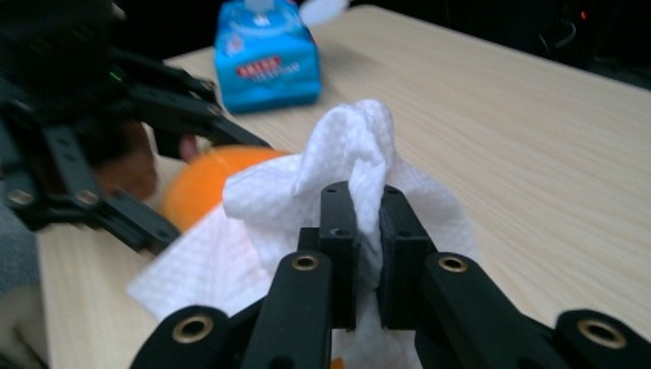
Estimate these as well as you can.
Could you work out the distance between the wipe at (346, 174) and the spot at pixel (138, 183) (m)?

approximately 0.167 m

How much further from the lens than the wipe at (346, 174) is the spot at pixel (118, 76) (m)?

approximately 0.080 m

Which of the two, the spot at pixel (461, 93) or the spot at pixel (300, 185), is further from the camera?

the spot at pixel (461, 93)

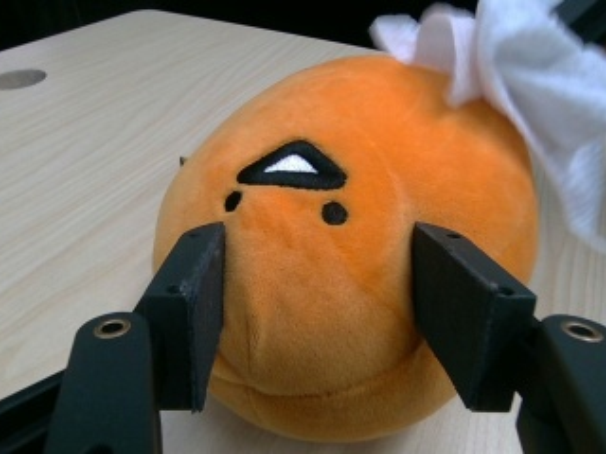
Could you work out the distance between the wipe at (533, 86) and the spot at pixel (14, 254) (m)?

approximately 0.236 m

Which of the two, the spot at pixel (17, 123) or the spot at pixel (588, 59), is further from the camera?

the spot at pixel (17, 123)

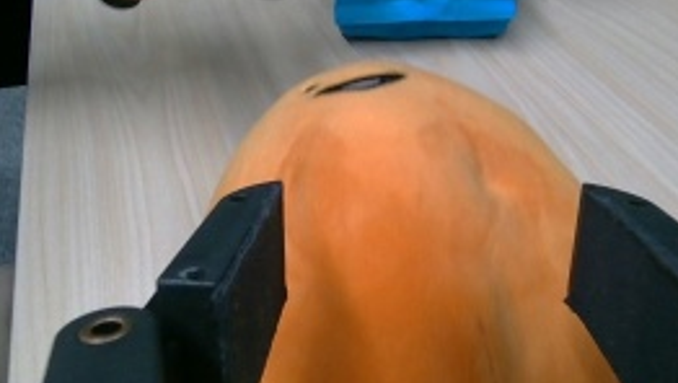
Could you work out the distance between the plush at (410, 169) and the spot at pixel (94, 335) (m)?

approximately 0.075 m

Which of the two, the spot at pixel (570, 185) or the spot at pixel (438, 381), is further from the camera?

the spot at pixel (570, 185)

